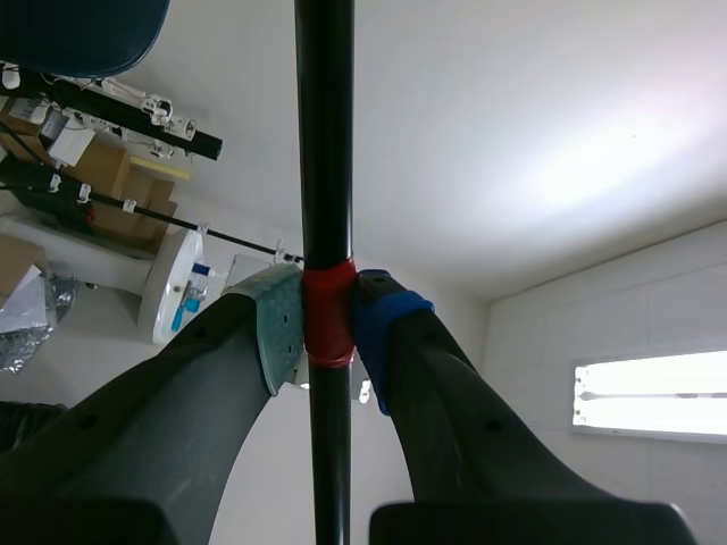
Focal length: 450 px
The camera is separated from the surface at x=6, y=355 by six feet.
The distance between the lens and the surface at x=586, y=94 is four feet.
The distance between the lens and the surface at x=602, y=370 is six feet.
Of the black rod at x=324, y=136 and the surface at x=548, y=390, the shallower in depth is the black rod at x=324, y=136.
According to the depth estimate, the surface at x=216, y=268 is eight feet from the camera.
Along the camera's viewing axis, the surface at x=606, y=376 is six feet out.
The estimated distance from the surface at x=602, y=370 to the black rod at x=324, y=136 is seven feet.
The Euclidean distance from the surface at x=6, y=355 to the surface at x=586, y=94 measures seven feet.
